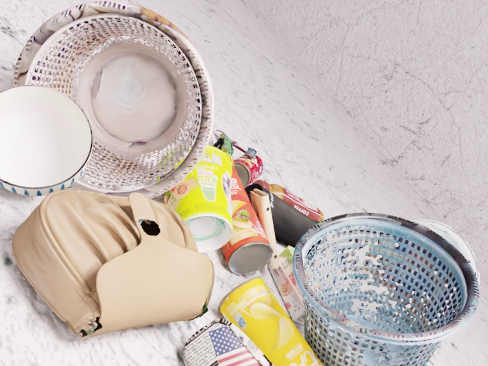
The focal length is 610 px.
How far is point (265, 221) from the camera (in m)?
0.948
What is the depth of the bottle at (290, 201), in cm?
117.8
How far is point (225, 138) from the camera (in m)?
1.189
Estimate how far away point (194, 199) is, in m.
0.787
